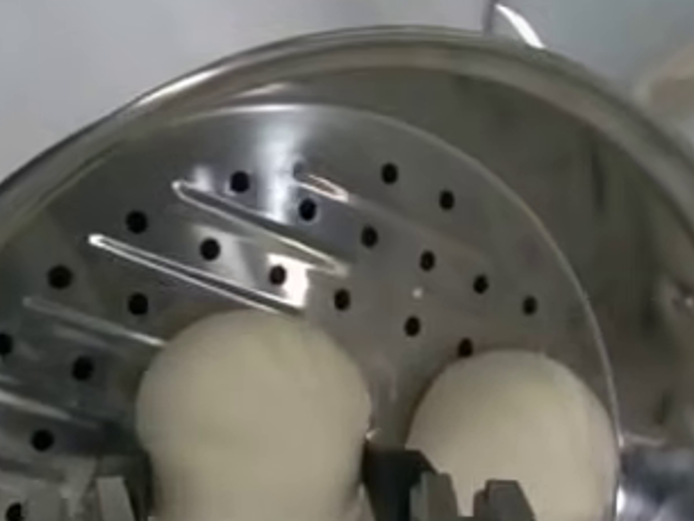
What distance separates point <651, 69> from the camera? 517mm
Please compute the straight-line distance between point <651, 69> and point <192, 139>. 388mm
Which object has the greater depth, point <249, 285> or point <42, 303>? point <249, 285>
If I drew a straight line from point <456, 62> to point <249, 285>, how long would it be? 90mm
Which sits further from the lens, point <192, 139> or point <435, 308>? point <435, 308>
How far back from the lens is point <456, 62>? 198mm
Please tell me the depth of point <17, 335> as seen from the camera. 199mm
